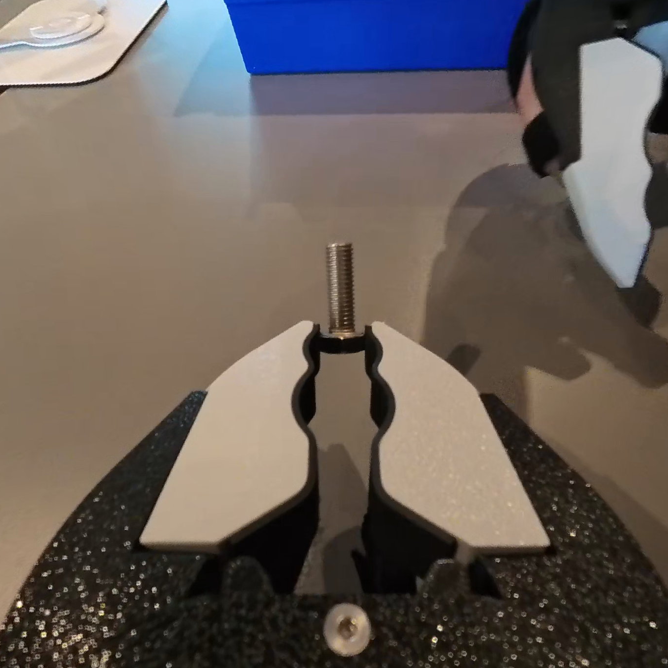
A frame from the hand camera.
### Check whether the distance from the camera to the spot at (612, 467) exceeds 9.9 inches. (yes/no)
no

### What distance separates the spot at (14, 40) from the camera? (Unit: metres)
0.435 metres from the camera.

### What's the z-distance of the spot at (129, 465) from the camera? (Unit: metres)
It's about 0.075 metres away.

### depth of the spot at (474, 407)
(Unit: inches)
It's 3.5 inches away.

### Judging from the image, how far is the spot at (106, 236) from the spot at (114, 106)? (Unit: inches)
Close to 6.8 inches.

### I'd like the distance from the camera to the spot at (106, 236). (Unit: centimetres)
That's 25.7 centimetres.

